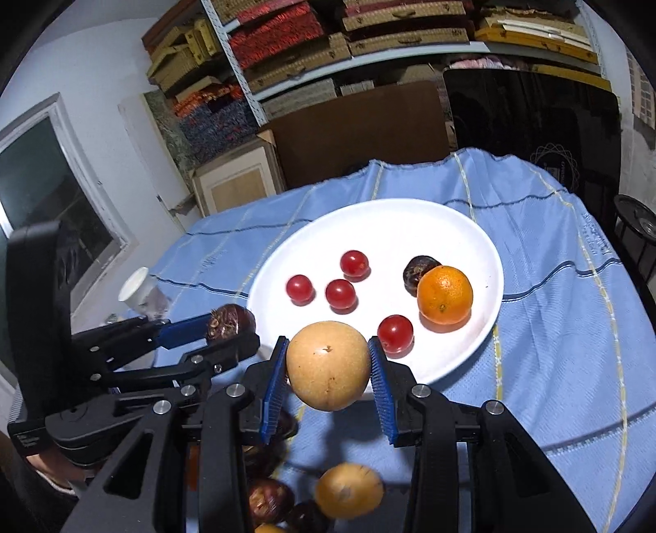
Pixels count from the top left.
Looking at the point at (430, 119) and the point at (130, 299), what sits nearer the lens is the point at (130, 299).
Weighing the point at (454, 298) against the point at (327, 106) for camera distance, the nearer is the point at (454, 298).
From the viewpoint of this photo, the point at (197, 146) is 133.6 centimetres away.
